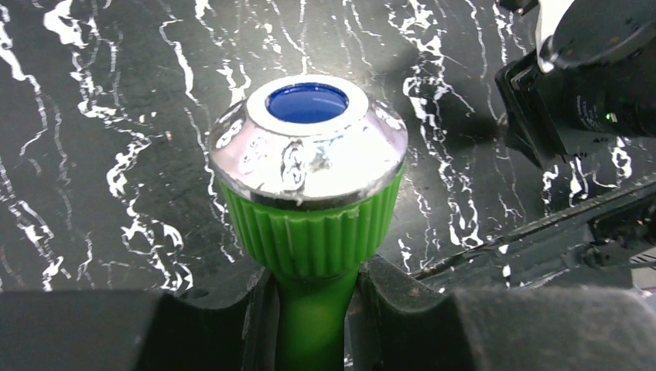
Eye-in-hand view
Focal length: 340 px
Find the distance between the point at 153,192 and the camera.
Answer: 33.1 cm
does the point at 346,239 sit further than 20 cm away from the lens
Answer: no
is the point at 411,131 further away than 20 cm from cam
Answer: yes
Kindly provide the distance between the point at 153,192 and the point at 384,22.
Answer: 29.8 cm
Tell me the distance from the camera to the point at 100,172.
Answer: 32.1 cm
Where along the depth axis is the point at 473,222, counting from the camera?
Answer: 40.0 cm
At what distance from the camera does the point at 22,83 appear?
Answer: 30.2 cm
